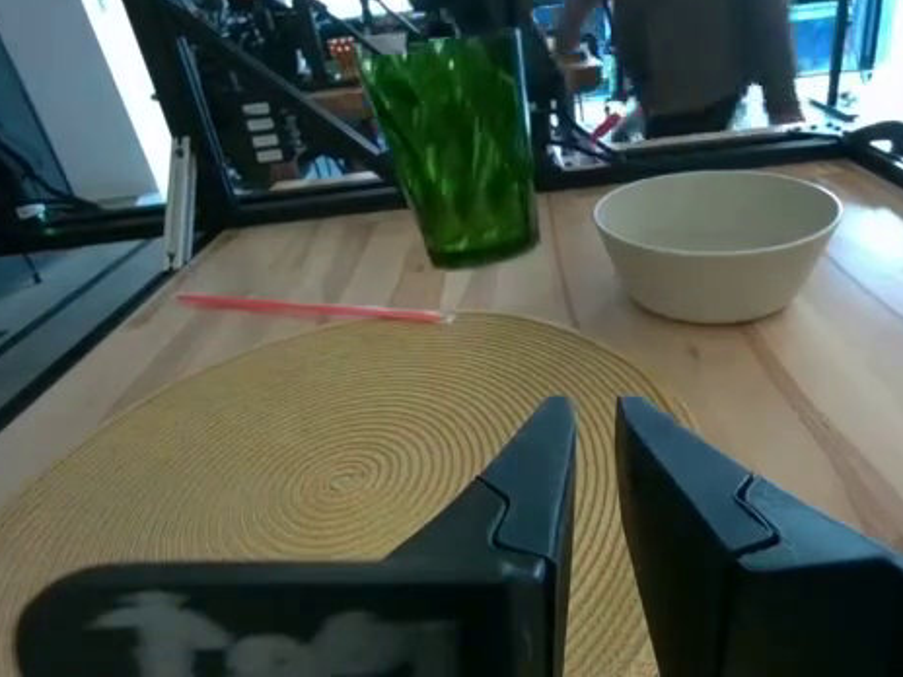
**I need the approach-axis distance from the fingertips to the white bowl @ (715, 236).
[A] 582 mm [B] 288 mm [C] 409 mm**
C

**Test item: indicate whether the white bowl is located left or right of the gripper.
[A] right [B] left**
A

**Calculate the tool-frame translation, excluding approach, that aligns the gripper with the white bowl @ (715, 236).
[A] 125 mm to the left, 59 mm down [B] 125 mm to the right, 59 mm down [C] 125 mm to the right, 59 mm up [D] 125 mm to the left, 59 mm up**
B

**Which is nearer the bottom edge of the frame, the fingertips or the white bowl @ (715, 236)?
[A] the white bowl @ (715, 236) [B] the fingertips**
B

